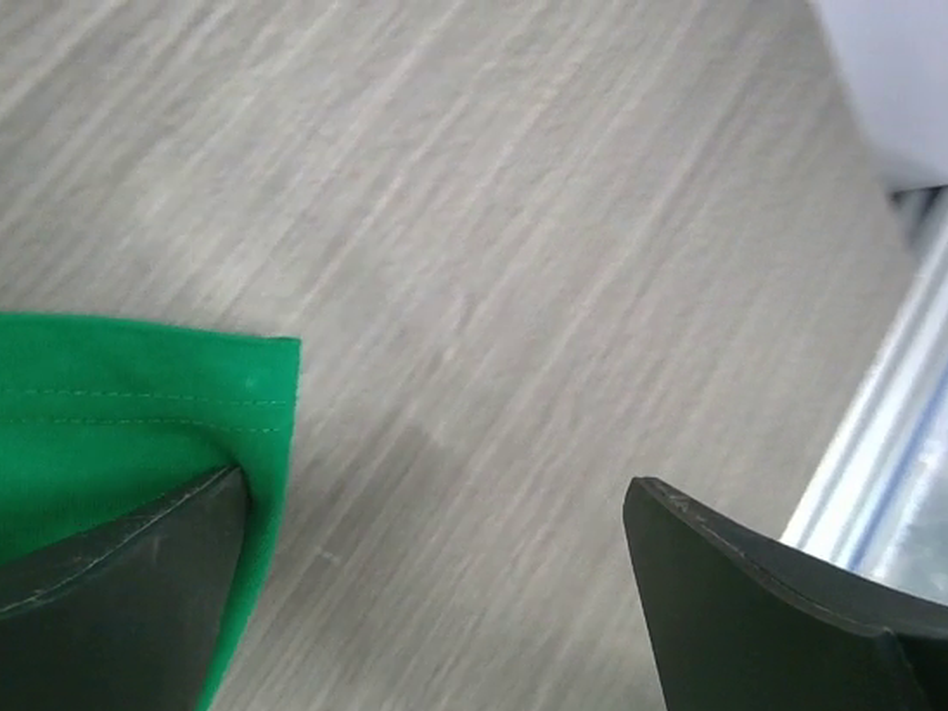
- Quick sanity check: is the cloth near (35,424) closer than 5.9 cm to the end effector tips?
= no
